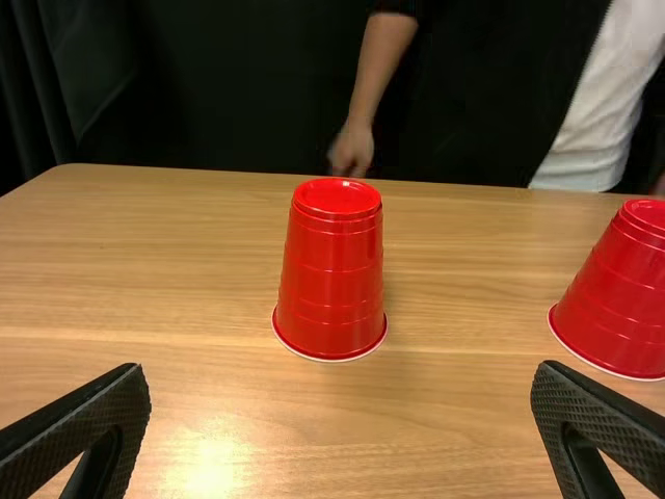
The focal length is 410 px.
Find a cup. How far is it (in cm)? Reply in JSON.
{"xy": [328, 317], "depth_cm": 28.5}
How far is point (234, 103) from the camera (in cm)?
66.0
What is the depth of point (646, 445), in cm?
5.8
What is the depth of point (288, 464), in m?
0.23
